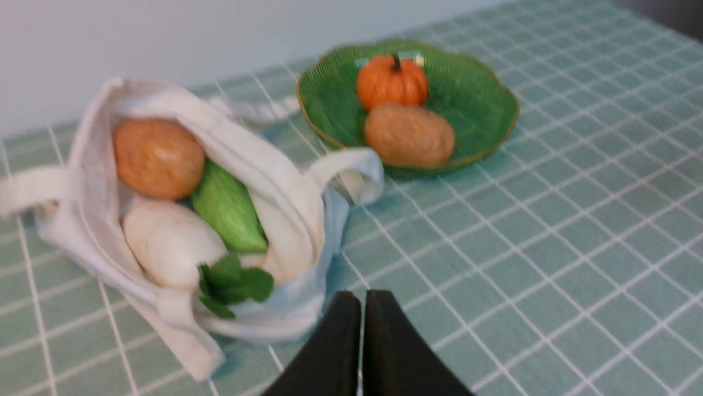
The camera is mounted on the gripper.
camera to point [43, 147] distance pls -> roughly 20.4 inches
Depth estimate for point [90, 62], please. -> roughly 20.9 inches
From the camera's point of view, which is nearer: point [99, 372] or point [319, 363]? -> point [319, 363]
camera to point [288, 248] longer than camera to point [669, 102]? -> no
